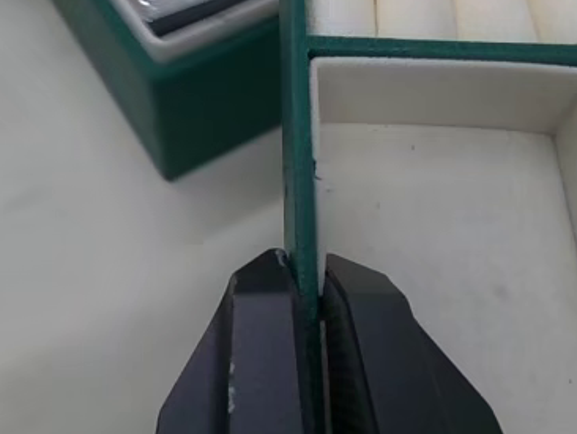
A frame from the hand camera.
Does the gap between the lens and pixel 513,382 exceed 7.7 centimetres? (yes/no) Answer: yes
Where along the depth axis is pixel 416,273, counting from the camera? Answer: About 11.4 centimetres.
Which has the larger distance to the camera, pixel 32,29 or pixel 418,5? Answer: My answer is pixel 32,29.
